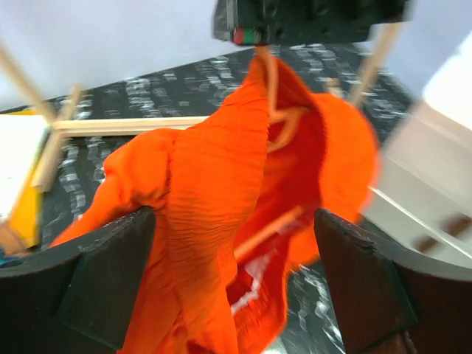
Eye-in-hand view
Question: Left of the end effector or right of it, where's the orange cloth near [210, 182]?
A: left
B: right
Answer: A

Question: How far forward until the jaws are level with the orange cloth?
Answer: 11 millimeters

